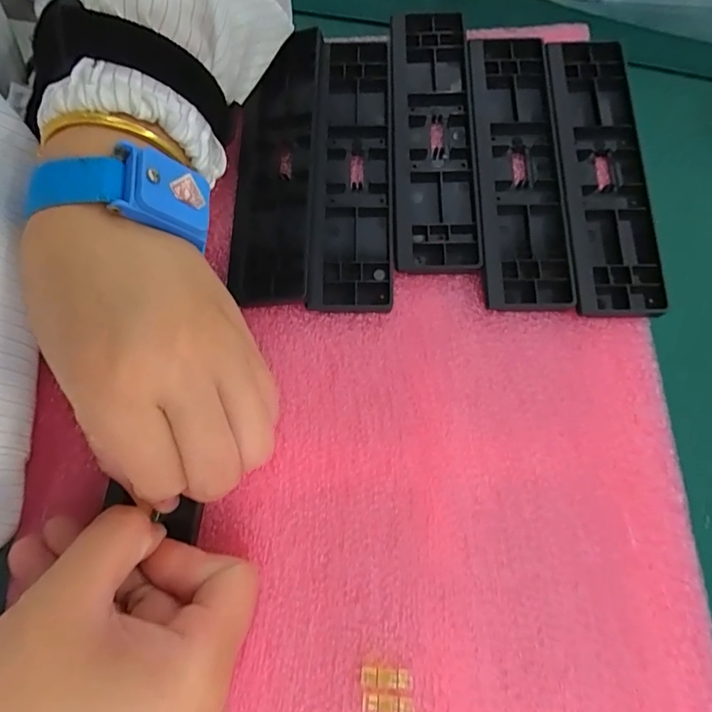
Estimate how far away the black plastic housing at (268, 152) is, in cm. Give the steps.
Opposite edges: (295, 32), (278, 304)
Physical span ≈ 14.2 cm
Span in the image = √((295 - 278)² + (304 - 32)²) = 273 px
Focal length ≈ 460 px
Distance = focal length × physical span / span in the image = 460 × 14.2 / 273 = 23.9 cm
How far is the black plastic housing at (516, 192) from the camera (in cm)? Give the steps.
Opposite edges: (507, 39), (532, 311)
Physical span ≈ 14.3 cm
Span in the image = √((532 - 507)² + (311 - 39)²) = 273 px
Distance = focal length × physical span / span in the image = 460 × 14.3 / 273 = 24.1 cm
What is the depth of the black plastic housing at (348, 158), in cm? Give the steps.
Opposite edges: (350, 39), (350, 311)
Physical span ≈ 14.2 cm
Span in the image = 311 - 39 = 272 px
Distance = focal length × physical span / span in the image = 460 × 14.2 / 272 = 24.0 cm
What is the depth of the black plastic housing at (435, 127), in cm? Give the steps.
Opposite edges: (430, 13), (438, 272)
Physical span ≈ 13.9 cm
Span in the image = √((438 - 430)² + (272 - 13)²) = 259 px
Distance = focal length × physical span / span in the image = 460 × 13.9 / 259 = 24.7 cm
